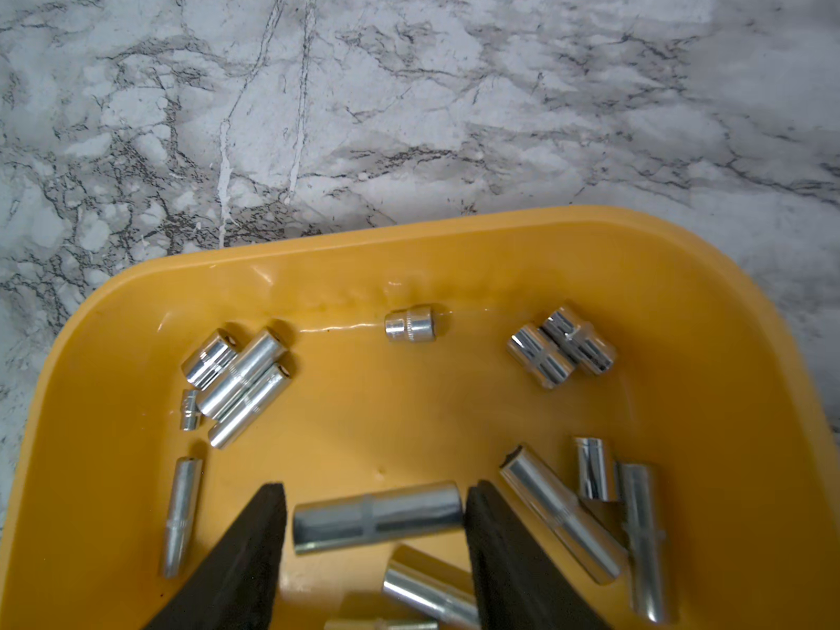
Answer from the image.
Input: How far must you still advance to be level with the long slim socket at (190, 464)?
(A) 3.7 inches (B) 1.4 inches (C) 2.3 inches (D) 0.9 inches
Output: (C)
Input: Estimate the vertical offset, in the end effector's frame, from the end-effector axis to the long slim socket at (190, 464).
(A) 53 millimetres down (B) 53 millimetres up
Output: (A)
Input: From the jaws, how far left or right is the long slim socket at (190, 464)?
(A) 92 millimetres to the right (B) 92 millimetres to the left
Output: (B)
